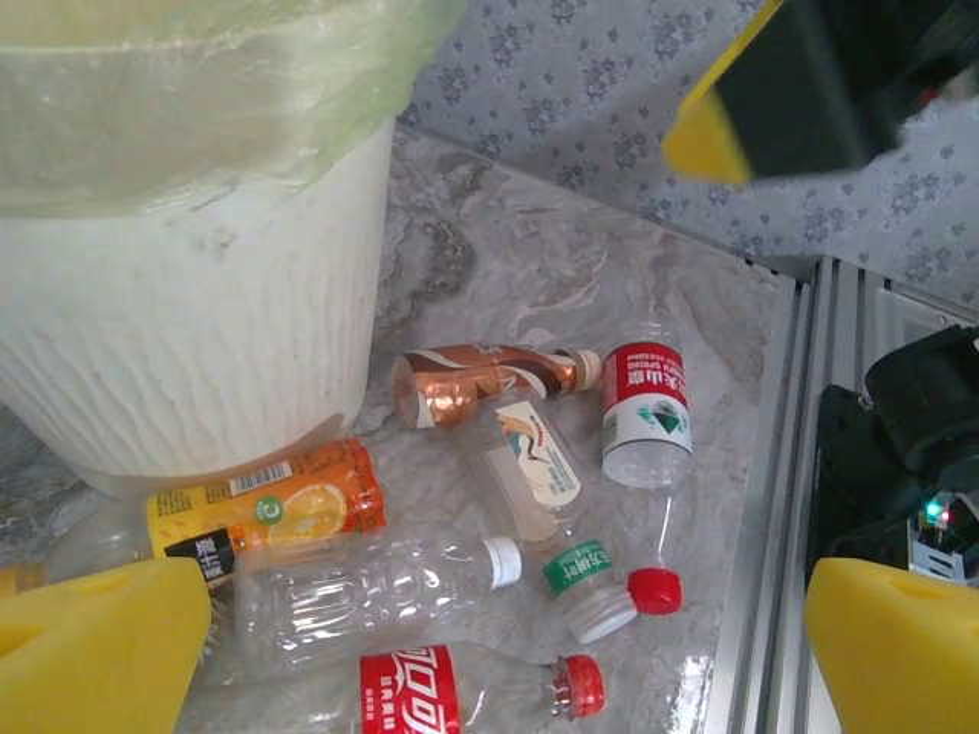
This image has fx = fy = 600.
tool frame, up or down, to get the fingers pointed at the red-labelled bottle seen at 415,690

down

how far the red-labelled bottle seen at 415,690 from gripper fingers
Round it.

~23 centimeters

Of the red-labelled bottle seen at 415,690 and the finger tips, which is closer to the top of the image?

the finger tips

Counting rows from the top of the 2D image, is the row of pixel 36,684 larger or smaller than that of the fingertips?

larger

